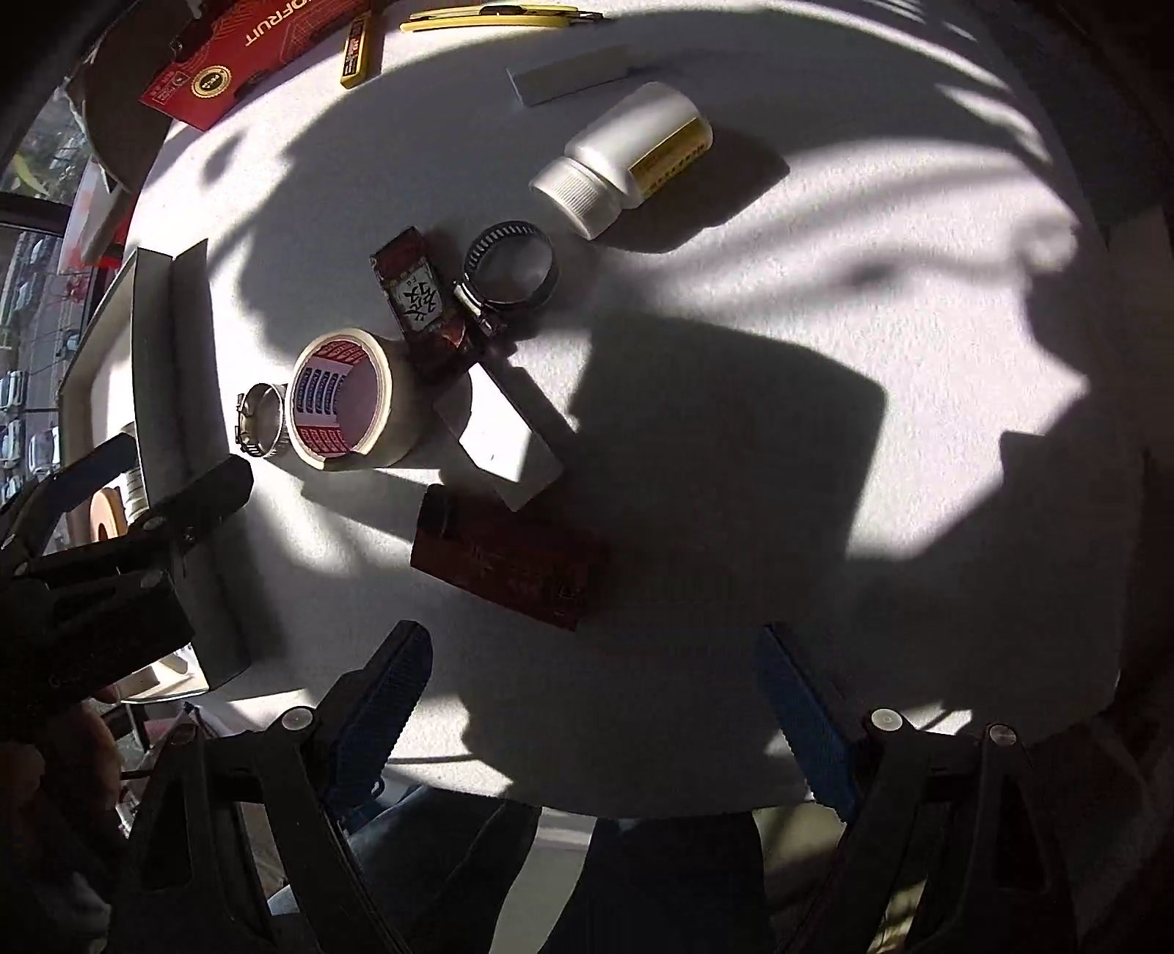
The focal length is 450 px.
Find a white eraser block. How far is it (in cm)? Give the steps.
Pixel: (483, 419)
Endpoints: (470, 457), (521, 416)
Size in pixels = √((521 − 470)² + (457 − 416)²) = 65 px
Physical size ≈ 2.3 cm
Distance = focal length × physical size ÷ size in pixels = 450 × 2.3 ÷ 65 = 15.9 cm
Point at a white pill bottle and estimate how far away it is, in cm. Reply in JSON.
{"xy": [654, 130], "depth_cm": 10.6}
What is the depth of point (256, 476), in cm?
17.7
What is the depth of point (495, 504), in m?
0.161
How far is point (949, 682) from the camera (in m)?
0.148
